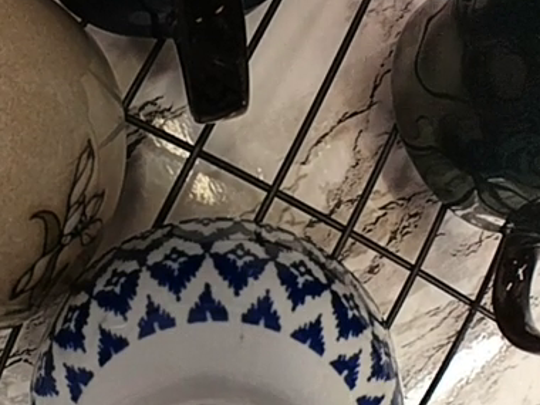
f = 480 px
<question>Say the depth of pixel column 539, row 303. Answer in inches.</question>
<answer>~7.2 in</answer>
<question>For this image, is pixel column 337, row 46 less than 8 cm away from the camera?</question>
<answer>no</answer>
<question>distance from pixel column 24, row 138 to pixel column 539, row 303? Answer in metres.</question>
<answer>~0.199 m</answer>
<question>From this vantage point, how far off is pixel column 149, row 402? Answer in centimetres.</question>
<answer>~8.2 cm</answer>
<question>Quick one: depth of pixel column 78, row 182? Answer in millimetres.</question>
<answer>~107 mm</answer>
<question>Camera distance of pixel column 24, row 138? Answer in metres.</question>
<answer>~0.090 m</answer>
